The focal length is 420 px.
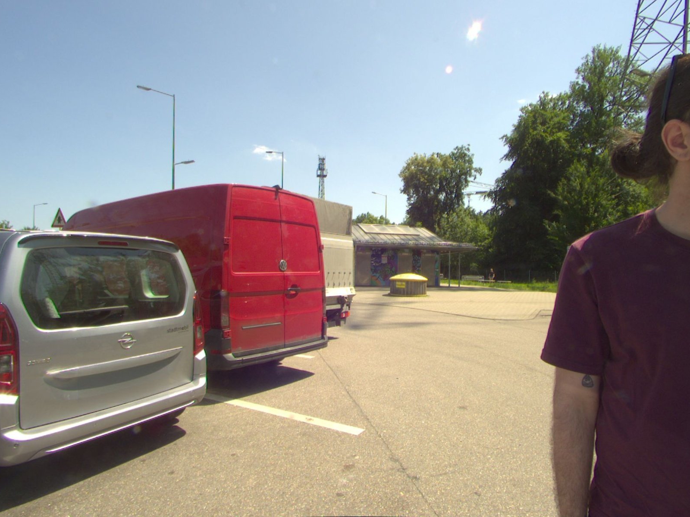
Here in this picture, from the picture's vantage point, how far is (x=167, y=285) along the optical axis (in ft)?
12.7

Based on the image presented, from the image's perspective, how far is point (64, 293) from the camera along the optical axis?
3010mm

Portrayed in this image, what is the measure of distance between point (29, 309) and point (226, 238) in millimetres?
2256

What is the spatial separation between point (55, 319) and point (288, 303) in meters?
2.84

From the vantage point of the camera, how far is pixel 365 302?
1885 centimetres

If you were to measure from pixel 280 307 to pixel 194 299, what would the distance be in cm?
152

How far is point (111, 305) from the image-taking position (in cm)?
326

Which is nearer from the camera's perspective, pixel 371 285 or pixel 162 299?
pixel 162 299

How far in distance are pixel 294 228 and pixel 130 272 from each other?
220cm

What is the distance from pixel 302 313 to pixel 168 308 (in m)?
2.27

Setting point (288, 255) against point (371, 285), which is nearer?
point (288, 255)

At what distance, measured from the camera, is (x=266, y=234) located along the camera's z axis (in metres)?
5.39

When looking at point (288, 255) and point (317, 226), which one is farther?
point (317, 226)

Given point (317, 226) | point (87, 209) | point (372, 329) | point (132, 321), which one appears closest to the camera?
point (132, 321)

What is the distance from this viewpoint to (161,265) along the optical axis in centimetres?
388

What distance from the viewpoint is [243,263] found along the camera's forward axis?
5.08 m

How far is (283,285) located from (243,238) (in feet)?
2.63

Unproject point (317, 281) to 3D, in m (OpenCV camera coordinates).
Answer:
(-0.41, 0.31, 6.10)

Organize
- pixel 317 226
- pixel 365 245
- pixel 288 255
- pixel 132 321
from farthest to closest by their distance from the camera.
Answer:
1. pixel 365 245
2. pixel 317 226
3. pixel 288 255
4. pixel 132 321

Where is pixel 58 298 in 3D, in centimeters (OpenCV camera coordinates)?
(-203, 27, 303)

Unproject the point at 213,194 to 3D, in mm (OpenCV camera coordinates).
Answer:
(-1593, -744, 5160)

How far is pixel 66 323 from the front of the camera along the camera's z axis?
2.94 meters

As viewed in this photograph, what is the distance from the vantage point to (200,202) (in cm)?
526
